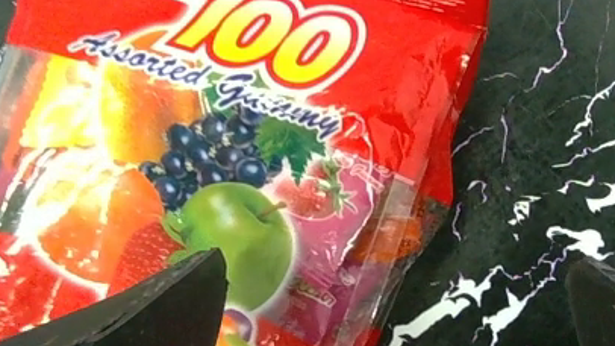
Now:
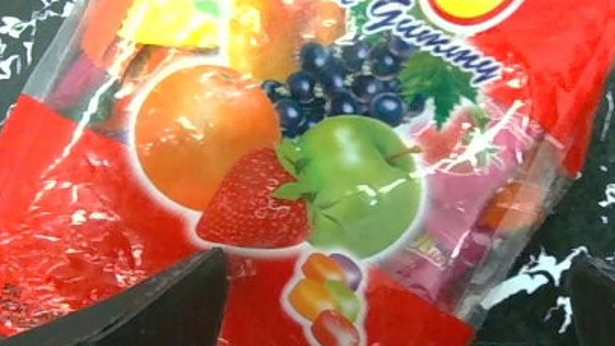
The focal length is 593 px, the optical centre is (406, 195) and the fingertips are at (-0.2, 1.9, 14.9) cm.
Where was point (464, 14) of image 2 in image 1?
[302, 79]
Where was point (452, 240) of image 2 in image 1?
[323, 283]
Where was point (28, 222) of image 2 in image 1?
out of view
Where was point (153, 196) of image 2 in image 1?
[63, 278]
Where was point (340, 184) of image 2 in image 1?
[221, 245]
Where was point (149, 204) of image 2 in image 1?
[59, 286]
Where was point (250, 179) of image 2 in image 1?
[144, 251]
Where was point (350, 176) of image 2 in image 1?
[230, 237]
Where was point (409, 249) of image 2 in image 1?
[291, 296]
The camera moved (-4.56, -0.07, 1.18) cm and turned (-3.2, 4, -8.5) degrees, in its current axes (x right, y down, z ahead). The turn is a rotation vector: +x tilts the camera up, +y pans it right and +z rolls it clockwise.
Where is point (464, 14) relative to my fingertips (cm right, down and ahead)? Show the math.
Same point in image 1: (302, 79)
Lens distortion: small
Corrected for the turn = (302, 79) rotated by (3.2, -4, 8.5) degrees = (279, 25)
Parallax in x = 279 − 464 = -185 px
Pixels from centre = 279 − 406 = -127 px
Depth = (focal length × move right − pixels from centre × move ahead) / parallax = (593 × (-4.56) − (-127) × 1.18) / (-185) = (-2704.08 − (-149.86)) / (-185) = -2554.22 / (-185) = 13.8 cm
Right of the camera = (x − centre x) × depth / focal length = (464 − 406) × 13.8 / 593 = 1.3 cm
Down from the camera = (y − centre y) × depth / focal length = (14 − 195) × 13.8 / 593 = -4.2 cm
Offset = (right, down, depth) − fingertips = (1.3, -4.2, 13.8) − (-0.2, 1.9, 14.9) = (1.5, -6.1, -1.1) cm
Between the fingers? no
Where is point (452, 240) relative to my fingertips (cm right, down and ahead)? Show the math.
Same point in image 1: (323, 283)
Lens distortion: small
Corrected for the turn = (323, 283) rotated by (3.2, -4, 8.5) degrees = (271, 234)
Parallax in x = 271 − 452 = -181 px
Pixels from centre = 271 − 406 = -135 px
Depth = (focal length × move right − pixels from centre × move ahead) / parallax = (593 × (-4.56) − (-135) × 1.18) / (-181) = (-2704.08 − (-159.3)) / (-181) = -2544.78 / (-181) = 14.1 cm
Right of the camera = (x − centre x) × depth / focal length = (452 − 406) × 14.1 / 593 = 1.1 cm
Down from the camera = (y − centre y) × depth / focal length = (240 − 195) × 14.1 / 593 = 1.1 cm
Offset = (right, down, depth) − fingertips = (1.1, 1.1, 14.1) − (-0.2, 1.9, 14.9) = (1.3, -0.8, -0.8) cm
Between the fingers? maybe
